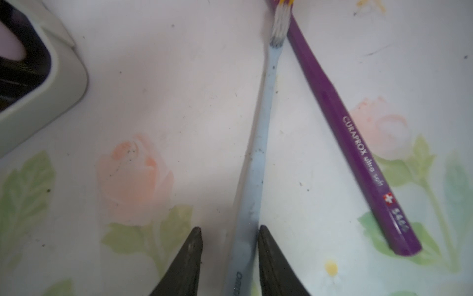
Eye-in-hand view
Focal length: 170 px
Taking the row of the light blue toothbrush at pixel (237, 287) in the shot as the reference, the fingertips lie above it.
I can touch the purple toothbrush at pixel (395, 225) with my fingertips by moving 3.7 inches to the right, 0.2 inches up and 0.1 inches forward.
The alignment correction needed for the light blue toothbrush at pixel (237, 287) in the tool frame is 0.1 inches to the right and 1.0 inches down.
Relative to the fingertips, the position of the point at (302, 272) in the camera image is lower.
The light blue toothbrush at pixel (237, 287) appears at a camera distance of 3.8 inches.
